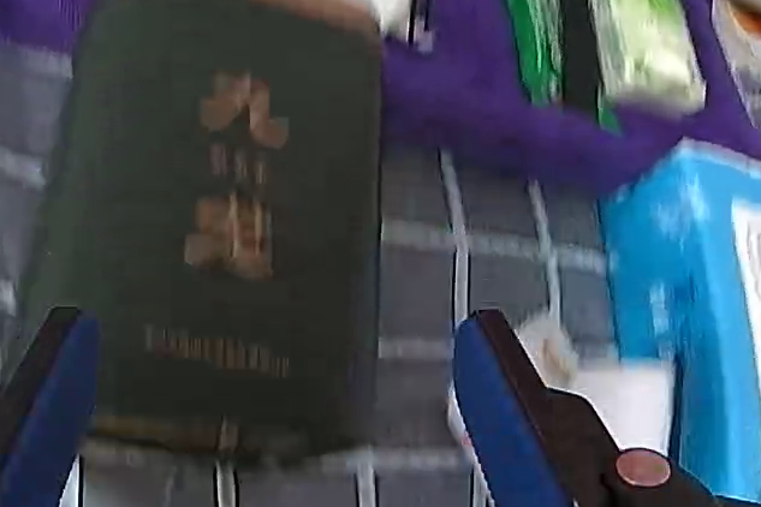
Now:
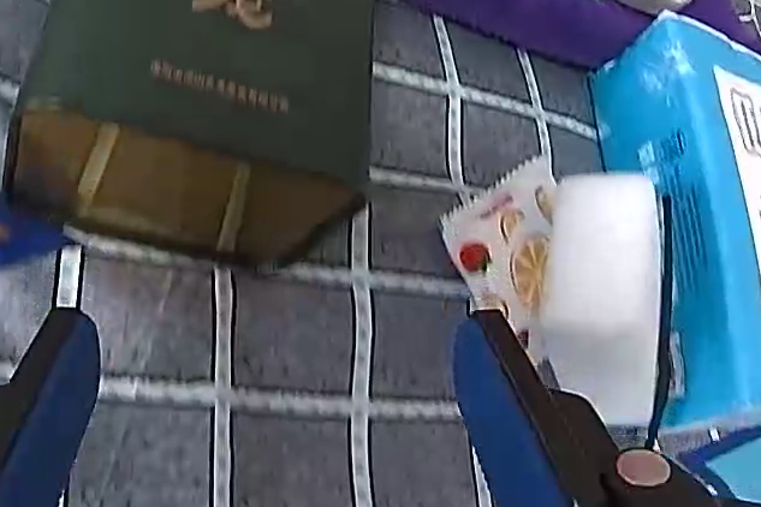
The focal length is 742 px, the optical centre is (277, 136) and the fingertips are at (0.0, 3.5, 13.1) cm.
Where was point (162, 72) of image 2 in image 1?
[156, 342]
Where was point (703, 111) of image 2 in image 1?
[718, 259]
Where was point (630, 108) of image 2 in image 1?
[641, 243]
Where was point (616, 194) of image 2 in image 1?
[628, 382]
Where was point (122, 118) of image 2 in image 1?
[117, 358]
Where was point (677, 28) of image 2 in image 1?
[694, 165]
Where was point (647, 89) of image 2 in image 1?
[660, 227]
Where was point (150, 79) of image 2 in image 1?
[145, 348]
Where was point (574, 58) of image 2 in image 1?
[584, 186]
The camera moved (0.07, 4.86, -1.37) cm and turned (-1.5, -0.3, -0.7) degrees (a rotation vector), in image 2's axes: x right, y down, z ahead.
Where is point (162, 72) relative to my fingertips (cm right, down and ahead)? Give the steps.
Same point in image 1: (156, 342)
Lens distortion: small
Without the rotation = (156, 342) rotated by (1.5, 0.3, 0.7) degrees = (158, 320)
Parallax in y = 320 - 72 = 248 px
Pixels from centre = 320 - 136 = 184 px
Depth = (focal length × move down - pixels from centre × move ahead) / parallax = (742 × 4.86 - 184 × (-1.37)) / 248 = (3606.12 - (-252.08)) / 248 = 3858.2 / 248 = 15.6 cm
Right of the camera = (x - centre x) × depth / focal length = (162 - 277) × 15.6 / 742 = -2.4 cm
Down from the camera = (y - centre y) × depth / focal length = (72 - 136) × 15.6 / 742 = -1.3 cm
Offset = (right, down, depth) - fingertips = (-2.4, -1.3, 15.6) - (0.0, 3.5, 13.1) = (-2.4, -4.8, 2.5) cm
Would the fingertips close on that exact spot? no
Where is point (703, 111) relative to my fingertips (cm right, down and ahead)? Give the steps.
Same point in image 1: (718, 259)
Lens distortion: too large to triangulate
Estimated depth ≈ 24.2 cm
Right of the camera ≈ 15.8 cm
Down from the camera ≈ -0.9 cm
Offset = (right, down, depth) - fingertips = (15.8, -0.9, 24.2) - (0.0, 3.5, 13.1) = (15.8, -4.4, 11.1) cm
Would the fingertips close on that exact spot? no
